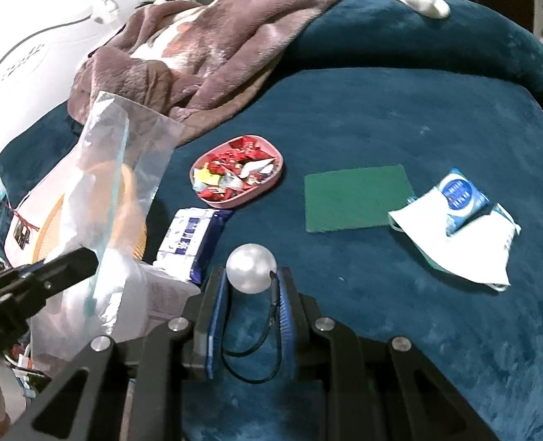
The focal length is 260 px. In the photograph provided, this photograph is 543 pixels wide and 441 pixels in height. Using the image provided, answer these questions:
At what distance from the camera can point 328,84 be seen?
499mm

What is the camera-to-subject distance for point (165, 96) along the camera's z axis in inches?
18.94

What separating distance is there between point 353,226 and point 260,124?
290 millimetres

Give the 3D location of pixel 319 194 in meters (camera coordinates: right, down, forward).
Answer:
(0.064, -0.034, 0.335)

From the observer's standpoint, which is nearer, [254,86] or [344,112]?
[344,112]

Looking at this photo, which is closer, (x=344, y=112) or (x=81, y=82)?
(x=344, y=112)

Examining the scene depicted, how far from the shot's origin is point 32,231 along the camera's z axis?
0.513 metres

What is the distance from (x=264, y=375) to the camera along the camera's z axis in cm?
23.4

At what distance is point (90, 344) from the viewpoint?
0.188 feet

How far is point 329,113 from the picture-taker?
0.440 m

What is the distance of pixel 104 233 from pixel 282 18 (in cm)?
60.0

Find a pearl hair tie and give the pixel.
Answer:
(251, 275)

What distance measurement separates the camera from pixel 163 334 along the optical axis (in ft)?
0.227

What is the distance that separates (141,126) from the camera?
12.6 centimetres

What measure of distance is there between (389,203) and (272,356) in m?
0.229

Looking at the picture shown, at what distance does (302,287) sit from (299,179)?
0.163m

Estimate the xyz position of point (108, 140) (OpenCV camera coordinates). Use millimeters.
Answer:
(-90, -45, 116)

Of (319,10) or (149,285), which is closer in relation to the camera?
(149,285)
